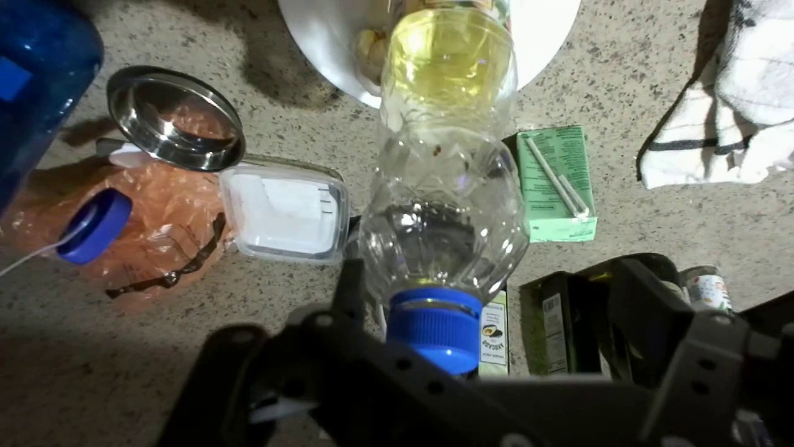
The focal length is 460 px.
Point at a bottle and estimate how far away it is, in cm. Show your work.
Position in the image: (442, 233)
Edge pixels: (365, 210), (511, 272)
Apparent span = √((511 - 365)² + (272 - 210)²) = 159 px
Actual span ≈ 7.5 cm
Depth = focal length × actual span / apparent span = 460 × 7.5 / 159 = 21.7 cm
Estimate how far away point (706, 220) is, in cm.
55.7
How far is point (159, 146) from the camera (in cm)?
49.8
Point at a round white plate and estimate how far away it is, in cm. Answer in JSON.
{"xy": [326, 22], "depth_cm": 36.3}
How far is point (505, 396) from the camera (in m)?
0.091
